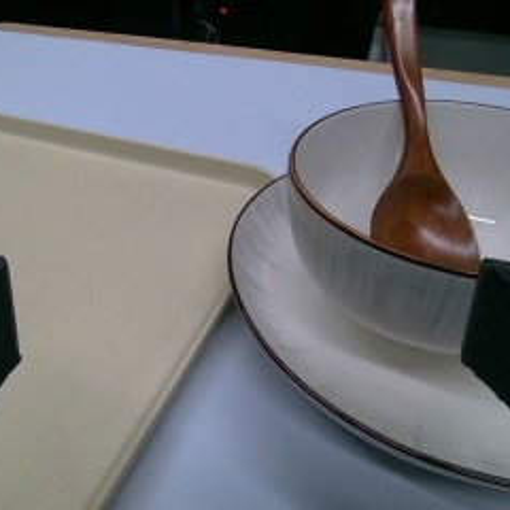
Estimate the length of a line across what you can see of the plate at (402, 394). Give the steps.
True span ≈ 12.4 cm
Edge pixels: (235, 224), (487, 483)
Span in pixels = √((487 − 235)² + (483 − 224)²) = 361 px
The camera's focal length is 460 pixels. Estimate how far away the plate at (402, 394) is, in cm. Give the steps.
Depth = focal length × true span / span in pixels = 460 × 12.4 / 361 = 15.8 cm
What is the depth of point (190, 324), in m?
0.20
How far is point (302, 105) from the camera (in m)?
0.38
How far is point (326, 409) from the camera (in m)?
0.13
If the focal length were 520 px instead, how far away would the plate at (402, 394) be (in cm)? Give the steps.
Depth = focal length × true span / span in pixels = 520 × 12.4 / 361 = 17.9 cm
